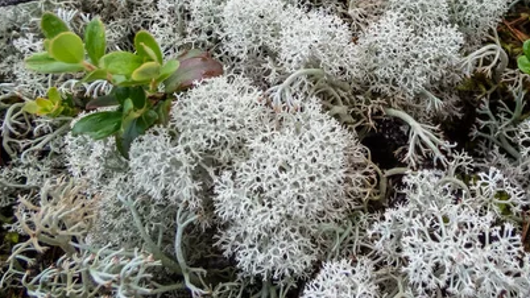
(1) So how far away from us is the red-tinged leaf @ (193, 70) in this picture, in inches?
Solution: 7.8 in
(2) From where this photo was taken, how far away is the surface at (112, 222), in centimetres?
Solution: 19.7 cm
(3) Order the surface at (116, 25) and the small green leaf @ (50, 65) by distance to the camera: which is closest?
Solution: the small green leaf @ (50, 65)
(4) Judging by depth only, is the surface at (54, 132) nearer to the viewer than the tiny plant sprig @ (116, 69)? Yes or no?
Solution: no
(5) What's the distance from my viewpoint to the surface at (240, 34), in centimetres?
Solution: 20.5 cm
